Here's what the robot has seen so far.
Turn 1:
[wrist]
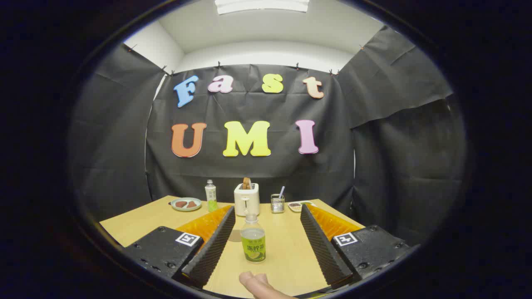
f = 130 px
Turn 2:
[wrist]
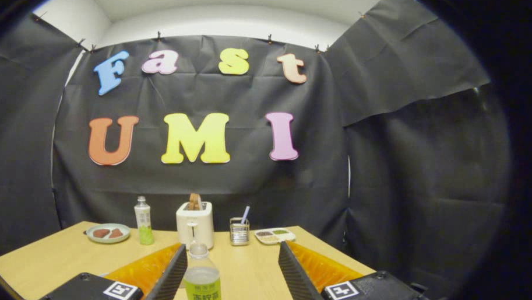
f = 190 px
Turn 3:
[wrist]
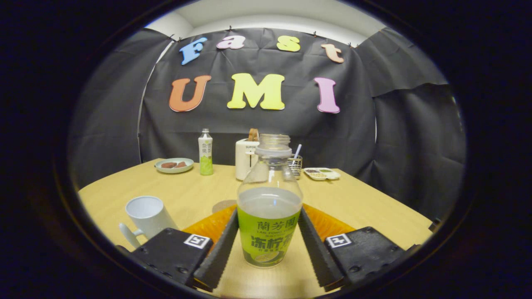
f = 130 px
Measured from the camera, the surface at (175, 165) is 0.538m away.
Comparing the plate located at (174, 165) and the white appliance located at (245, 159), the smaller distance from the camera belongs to the white appliance.
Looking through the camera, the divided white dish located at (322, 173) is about 0.565m away.
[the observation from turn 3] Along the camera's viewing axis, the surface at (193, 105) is 0.694m out.
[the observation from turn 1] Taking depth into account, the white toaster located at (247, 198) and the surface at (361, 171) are 0.887m apart.
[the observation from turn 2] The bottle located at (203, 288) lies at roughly 0.168m from the camera.
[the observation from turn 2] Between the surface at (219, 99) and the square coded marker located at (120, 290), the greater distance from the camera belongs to the surface at (219, 99).
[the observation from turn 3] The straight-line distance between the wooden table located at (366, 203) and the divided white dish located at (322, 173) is 0.284m.
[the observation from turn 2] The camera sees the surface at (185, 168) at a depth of 0.838m.
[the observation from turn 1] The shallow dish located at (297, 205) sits 0.724m from the camera.
